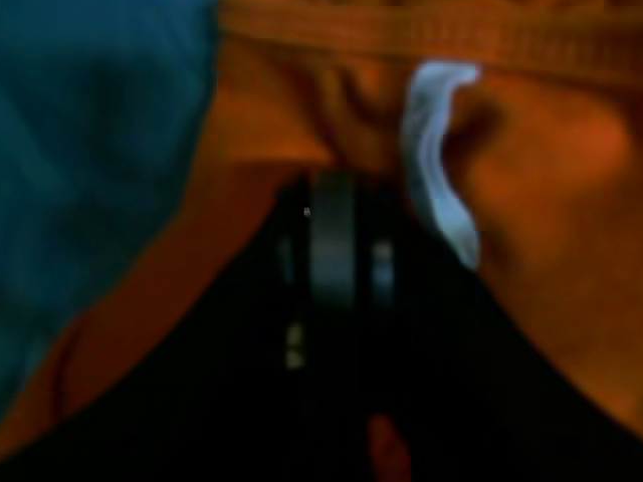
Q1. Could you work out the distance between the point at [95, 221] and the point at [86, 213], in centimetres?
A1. 0.5

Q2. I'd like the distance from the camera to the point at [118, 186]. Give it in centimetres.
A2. 18.3

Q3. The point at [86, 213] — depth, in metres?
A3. 0.188

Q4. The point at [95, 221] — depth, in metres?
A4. 0.186

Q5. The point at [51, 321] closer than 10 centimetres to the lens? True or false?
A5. False.

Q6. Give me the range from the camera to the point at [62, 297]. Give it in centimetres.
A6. 19.0

